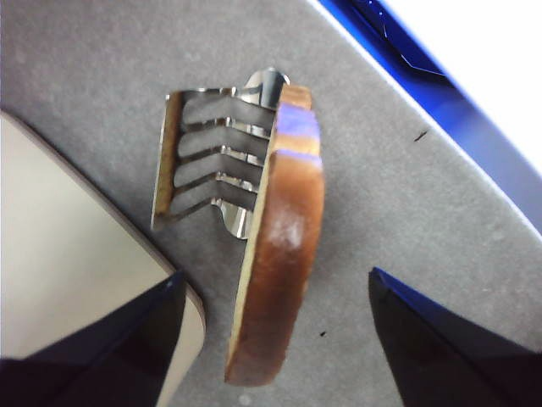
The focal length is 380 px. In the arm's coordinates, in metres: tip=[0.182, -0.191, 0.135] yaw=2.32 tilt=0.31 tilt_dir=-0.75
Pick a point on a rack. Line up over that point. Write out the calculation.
Rack: pixel (166, 161)
Where the gripper would land: (277, 281)
Offset right in the image ≈ -0.088 m
Offset up in the image ≈ 0.017 m
Image right, in the arm's axes = (cos(yaw), sin(yaw)) = (cos(2.32), sin(2.32)) = (-0.681, 0.732)
Image up, in the arm's axes = (-sin(yaw), cos(yaw)) = (-0.732, -0.681)
Move = offset right × image right + offset up × image up = -0.088 × (-0.681, 0.732) + 0.017 × (-0.732, -0.681) = (0.047, -0.076) m
Goal = tip + move = (0.182, -0.191) + (0.047, -0.076) = (0.229, -0.267) m
Distance to move = √(0.047² + (-0.076)²) = 0.089 m
Already lined up (within 0.02 m)? 0.089 ≥ 0.02, so no
